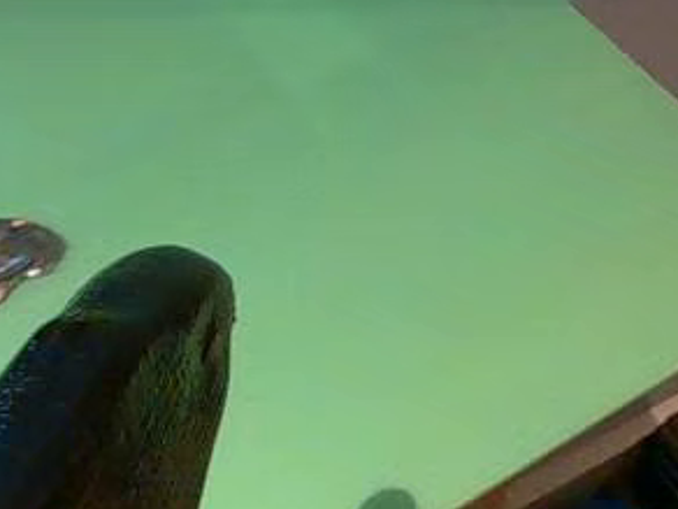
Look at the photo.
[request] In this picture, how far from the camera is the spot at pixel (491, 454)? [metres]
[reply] 0.239 metres
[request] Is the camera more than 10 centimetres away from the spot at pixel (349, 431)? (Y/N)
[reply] Y
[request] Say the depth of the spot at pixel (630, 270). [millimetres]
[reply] 273 millimetres
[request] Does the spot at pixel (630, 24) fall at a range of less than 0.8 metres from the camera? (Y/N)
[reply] Y
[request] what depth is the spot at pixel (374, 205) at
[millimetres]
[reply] 295 millimetres
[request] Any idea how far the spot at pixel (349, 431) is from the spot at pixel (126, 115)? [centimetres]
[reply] 14.1 centimetres
